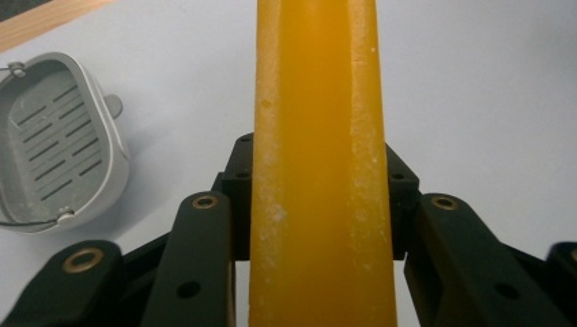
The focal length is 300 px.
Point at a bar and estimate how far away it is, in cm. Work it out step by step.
Position in the image: (320, 102)
Opposite edges: (253, 163), (385, 163)
Apparent span = 385 - 253 = 132 px
True span ≈ 3.4 cm
Distance = focal length · true span / apparent span = 300 · 3.4 / 132 = 7.7 cm
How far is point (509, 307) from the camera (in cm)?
4.8
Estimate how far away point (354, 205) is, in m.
0.071
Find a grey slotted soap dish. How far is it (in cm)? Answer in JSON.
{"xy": [55, 136], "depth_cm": 20.8}
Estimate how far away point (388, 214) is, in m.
0.073
